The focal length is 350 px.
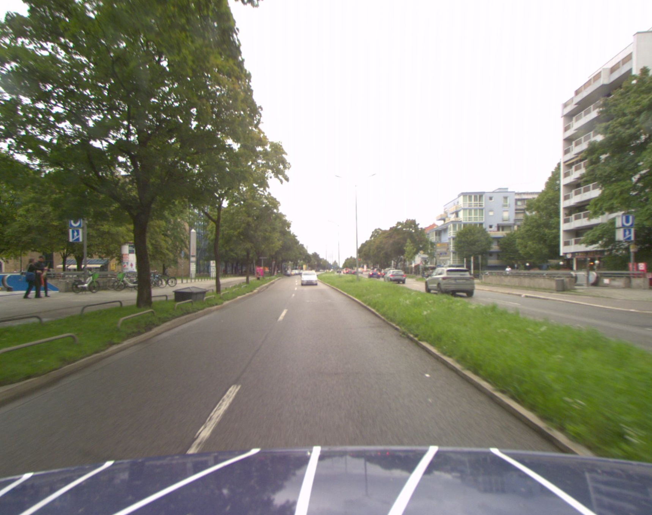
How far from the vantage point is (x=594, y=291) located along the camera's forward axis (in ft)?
60.2

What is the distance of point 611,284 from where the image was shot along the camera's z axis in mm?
21273

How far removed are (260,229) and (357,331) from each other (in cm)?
2271

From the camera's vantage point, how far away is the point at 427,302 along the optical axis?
1154 cm

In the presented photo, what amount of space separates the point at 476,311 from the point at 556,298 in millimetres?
11403

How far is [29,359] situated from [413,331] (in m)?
7.35

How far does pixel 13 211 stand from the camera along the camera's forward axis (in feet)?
107

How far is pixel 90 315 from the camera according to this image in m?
10.4

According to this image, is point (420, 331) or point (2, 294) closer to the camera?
point (420, 331)

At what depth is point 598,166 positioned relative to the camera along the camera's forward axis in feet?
79.9

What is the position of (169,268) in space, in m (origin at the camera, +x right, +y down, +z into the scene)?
(-29.67, 2.14, 64.62)

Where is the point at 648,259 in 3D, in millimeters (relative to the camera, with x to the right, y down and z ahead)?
(21589, 198, 23710)

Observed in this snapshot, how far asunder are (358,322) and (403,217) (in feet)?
233

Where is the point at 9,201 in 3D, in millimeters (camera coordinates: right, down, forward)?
(-32645, -5689, 35106)

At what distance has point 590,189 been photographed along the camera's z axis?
38382mm

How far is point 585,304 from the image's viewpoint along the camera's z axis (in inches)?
560

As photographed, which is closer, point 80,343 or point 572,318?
point 80,343

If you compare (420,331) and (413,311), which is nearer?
(420,331)

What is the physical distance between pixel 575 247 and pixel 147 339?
46.4m

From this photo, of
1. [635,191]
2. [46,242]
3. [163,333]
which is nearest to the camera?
[163,333]

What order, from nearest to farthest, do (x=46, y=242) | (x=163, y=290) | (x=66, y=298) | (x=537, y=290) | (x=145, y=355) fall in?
(x=145, y=355), (x=66, y=298), (x=537, y=290), (x=163, y=290), (x=46, y=242)

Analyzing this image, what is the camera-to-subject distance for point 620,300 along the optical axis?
15.0 metres

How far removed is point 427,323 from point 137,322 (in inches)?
310
